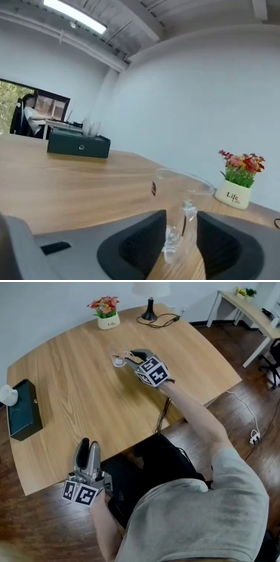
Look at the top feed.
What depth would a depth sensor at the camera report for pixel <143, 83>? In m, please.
2.06
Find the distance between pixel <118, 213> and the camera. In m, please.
0.17
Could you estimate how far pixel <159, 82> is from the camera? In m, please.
1.73
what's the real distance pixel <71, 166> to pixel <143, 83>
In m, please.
2.07
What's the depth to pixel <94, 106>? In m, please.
3.37
